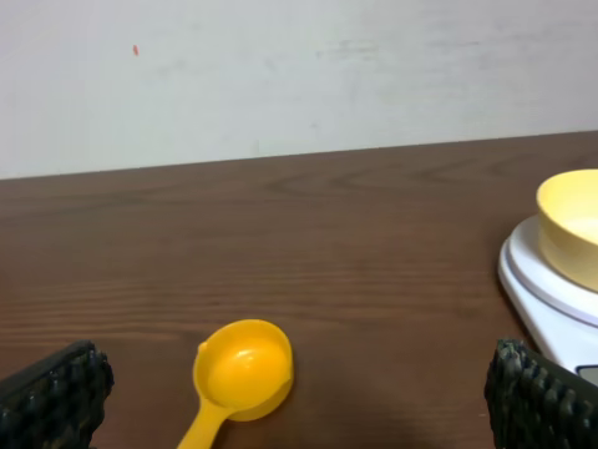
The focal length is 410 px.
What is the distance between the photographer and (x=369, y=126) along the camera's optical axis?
597mm

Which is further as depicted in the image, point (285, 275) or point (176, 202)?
point (176, 202)

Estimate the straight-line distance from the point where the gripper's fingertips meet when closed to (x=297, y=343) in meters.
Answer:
0.220

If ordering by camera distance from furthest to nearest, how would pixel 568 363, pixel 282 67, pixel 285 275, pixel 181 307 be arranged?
1. pixel 282 67
2. pixel 285 275
3. pixel 181 307
4. pixel 568 363

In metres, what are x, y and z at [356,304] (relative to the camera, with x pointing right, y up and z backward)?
(0.048, -0.067, -0.336)

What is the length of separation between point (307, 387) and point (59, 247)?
1.091 ft

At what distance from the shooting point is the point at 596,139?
579 millimetres

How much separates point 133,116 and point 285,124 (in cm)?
21.9

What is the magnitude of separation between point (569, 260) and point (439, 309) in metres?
0.099

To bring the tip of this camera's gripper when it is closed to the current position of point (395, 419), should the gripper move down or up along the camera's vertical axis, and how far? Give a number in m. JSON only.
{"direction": "down", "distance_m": 0.088}

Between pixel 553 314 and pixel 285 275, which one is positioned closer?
pixel 553 314

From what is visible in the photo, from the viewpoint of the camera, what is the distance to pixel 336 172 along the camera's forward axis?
1.806 feet

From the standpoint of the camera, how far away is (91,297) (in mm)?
371

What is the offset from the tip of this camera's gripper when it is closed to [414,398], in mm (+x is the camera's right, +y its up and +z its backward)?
(75, -79, -166)

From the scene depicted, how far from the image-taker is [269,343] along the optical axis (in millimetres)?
289

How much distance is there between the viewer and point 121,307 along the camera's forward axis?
35.6cm

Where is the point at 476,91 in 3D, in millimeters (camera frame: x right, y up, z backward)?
(255, 190, -575)

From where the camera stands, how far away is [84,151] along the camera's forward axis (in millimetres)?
607

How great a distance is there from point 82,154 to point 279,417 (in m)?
0.524

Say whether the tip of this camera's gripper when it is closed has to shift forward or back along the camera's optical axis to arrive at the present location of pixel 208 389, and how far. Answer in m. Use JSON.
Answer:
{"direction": "forward", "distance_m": 0.170}

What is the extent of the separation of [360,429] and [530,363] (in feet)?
0.630

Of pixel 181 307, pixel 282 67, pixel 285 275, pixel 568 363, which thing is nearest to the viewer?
pixel 568 363

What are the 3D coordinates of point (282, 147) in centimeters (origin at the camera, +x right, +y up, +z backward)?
(-2.5, 11.5, -61.2)

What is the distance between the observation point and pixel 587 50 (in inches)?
21.66

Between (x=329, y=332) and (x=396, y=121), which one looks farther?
(x=396, y=121)

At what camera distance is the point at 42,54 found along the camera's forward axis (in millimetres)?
536

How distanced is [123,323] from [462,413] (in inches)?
10.52
